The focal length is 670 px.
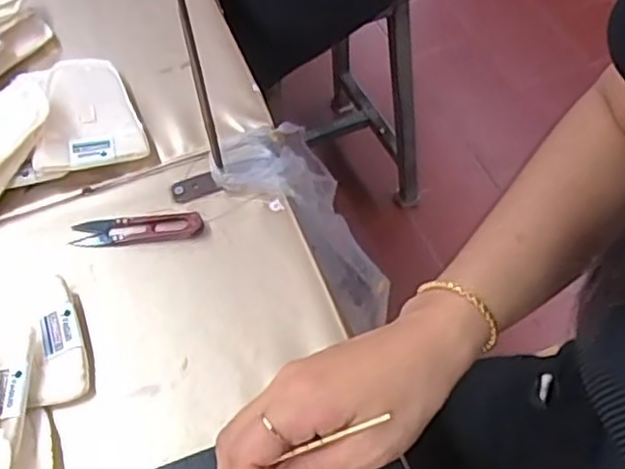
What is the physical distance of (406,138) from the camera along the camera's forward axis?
1.257 meters

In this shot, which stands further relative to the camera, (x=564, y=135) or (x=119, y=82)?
(x=119, y=82)

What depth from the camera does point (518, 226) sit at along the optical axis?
1.259 ft

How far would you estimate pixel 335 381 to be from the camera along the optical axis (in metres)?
0.328

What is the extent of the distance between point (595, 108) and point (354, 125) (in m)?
0.986

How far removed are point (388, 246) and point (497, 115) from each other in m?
0.468

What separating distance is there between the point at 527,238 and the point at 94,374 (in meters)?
0.284

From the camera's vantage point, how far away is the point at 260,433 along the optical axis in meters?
0.320

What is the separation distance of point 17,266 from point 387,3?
69.9 centimetres

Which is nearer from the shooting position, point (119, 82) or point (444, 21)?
point (119, 82)

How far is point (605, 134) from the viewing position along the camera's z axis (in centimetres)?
39.6

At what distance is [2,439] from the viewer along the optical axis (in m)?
0.378

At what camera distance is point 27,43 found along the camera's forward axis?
0.613 metres

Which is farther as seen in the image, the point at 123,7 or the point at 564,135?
the point at 123,7

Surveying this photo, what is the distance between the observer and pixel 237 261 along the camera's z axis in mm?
484

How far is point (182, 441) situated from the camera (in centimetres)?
42.0

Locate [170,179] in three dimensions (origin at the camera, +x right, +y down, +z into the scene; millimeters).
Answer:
(-114, -44, 528)

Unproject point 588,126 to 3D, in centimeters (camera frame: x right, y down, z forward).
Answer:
(16.2, -6.4, 40.7)

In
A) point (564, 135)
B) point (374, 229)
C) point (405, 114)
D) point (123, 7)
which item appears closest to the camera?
point (564, 135)

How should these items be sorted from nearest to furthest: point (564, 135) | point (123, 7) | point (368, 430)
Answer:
point (368, 430) → point (564, 135) → point (123, 7)

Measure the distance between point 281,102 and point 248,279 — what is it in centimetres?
100.4

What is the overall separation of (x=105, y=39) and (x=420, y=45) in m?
1.185

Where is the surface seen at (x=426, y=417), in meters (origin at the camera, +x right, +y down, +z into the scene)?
(0.054, 0.088, 0.335)
